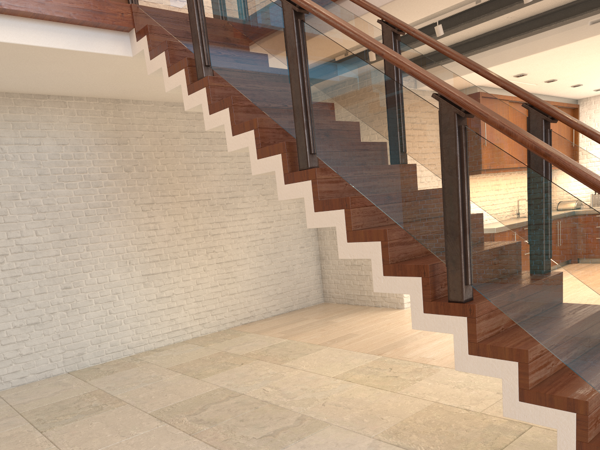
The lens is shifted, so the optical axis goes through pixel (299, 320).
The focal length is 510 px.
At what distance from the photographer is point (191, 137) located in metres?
6.29

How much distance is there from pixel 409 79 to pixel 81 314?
4104 mm

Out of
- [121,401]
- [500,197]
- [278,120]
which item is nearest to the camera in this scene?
[500,197]

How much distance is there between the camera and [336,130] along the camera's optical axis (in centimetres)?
289

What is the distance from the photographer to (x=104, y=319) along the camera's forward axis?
5.77 m

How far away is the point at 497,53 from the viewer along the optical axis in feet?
19.0

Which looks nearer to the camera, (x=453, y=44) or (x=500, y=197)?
(x=500, y=197)

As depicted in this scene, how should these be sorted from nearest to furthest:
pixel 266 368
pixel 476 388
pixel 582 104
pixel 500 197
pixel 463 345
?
pixel 500 197 → pixel 463 345 → pixel 476 388 → pixel 266 368 → pixel 582 104

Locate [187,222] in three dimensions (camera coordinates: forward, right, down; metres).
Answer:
(6.35, -1.40, -1.22)

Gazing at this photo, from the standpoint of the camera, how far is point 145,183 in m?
5.95

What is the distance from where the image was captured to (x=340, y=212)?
9.67ft

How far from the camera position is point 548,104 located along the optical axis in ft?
9.45

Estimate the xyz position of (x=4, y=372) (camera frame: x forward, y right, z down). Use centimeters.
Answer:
(515, -298, 53)

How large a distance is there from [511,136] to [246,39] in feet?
6.50

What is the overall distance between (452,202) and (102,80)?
4.01 metres

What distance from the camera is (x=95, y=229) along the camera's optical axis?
5.62 m

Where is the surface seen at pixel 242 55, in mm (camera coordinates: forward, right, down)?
(3356, -379, -1736)

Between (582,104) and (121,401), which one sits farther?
(582,104)

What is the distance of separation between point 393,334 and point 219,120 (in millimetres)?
3040

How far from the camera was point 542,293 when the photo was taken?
7.30 ft

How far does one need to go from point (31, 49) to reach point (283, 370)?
10.8 ft

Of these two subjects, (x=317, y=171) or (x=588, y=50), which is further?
(x=588, y=50)

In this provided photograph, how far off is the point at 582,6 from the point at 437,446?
4.36 metres
